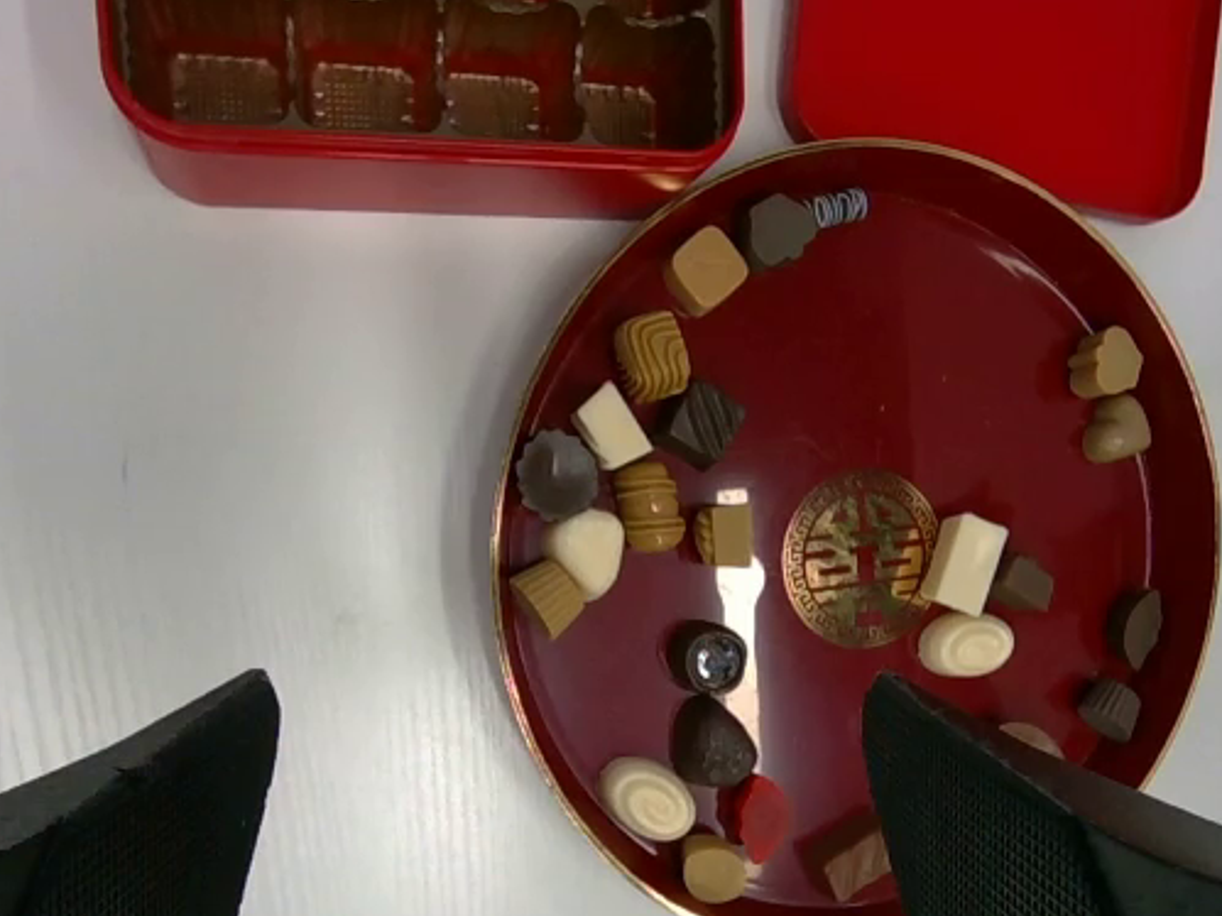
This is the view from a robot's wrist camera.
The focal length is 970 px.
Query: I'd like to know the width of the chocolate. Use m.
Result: About 0.02 metres
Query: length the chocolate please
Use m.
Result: About 0.03 metres
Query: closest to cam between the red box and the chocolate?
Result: The red box
